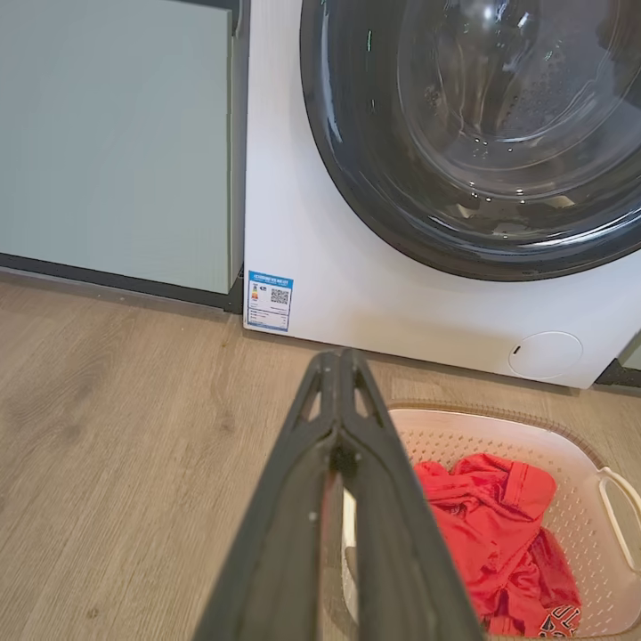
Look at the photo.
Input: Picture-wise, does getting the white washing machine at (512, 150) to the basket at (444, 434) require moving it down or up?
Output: down
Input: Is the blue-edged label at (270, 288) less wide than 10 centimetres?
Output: yes
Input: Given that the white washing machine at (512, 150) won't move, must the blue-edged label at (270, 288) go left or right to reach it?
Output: right
